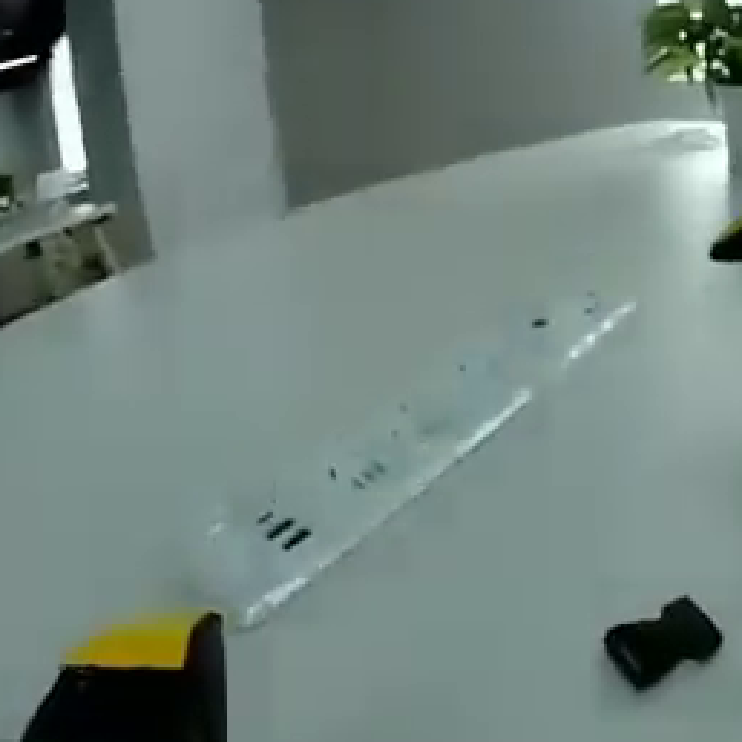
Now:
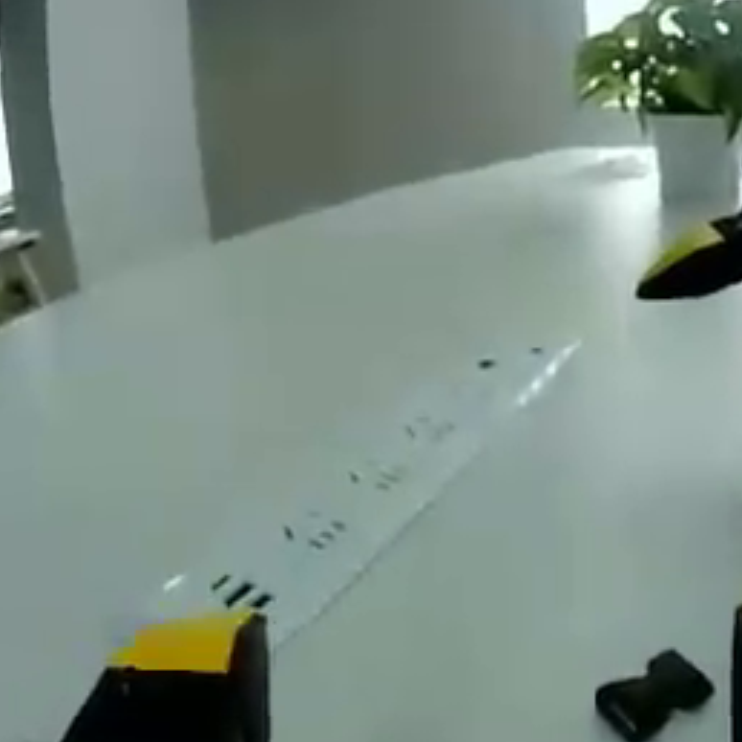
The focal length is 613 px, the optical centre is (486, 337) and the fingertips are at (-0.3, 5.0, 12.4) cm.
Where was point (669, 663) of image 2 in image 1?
[682, 610]
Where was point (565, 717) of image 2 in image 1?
[576, 659]
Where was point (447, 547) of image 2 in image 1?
[482, 490]
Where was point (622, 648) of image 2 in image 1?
[641, 595]
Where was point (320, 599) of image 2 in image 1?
[355, 535]
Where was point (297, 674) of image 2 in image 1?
[324, 613]
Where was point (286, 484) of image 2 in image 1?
[334, 431]
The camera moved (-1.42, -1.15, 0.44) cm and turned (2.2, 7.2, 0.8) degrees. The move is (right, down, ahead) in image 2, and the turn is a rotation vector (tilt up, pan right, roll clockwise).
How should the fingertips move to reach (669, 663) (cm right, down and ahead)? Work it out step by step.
Match in image 1: (682, 610)
Lens distortion: large, but it mostly cancels out here
Corrected for the turn = (682, 610) rotated by (-2.2, -7.2, -0.8) degrees = (606, 627)
Parallax in x = 606 - 669 = -63 px
Pixels from centre = 606 - 486 = 120 px
Depth = (focal length * move right - pixels from centre * move ahead) / parallax = (613 * (-1.42) - 120 * 0.44) / (-63) = (-870.46 - 52.8) / (-63) = -923.26 / (-63) = 14.7 cm
Right of the camera ~ 5.1 cm
Down from the camera ~ 9.0 cm
Offset = (right, down, depth) - fingertips = (5.1, 9.0, 14.7) - (-0.3, 5.0, 12.4) = (5.4, 4.0, 2.3) cm
Is that point where the fingertips would close? no
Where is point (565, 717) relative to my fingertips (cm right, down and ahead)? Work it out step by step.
Match in image 1: (576, 659)
Lens distortion: large, but it mostly cancels out here
Corrected for the turn = (576, 659) rotated by (-2.2, -7.2, -0.8) degrees = (504, 685)
Parallax in x = 504 - 565 = -61 px
Pixels from centre = 504 - 486 = 18 px
Depth = (focal length * move right - pixels from centre * move ahead) / parallax = (613 * (-1.42) - 18 * 0.44) / (-61) = (-870.46 - 7.92) / (-61) = -878.38 / (-61) = 14.4 cm
Right of the camera ~ 2.2 cm
Down from the camera ~ 10.4 cm
Offset = (right, down, depth) - fingertips = (2.2, 10.4, 14.4) - (-0.3, 5.0, 12.4) = (2.5, 5.4, 2.0) cm
Is that point where the fingertips would close? no
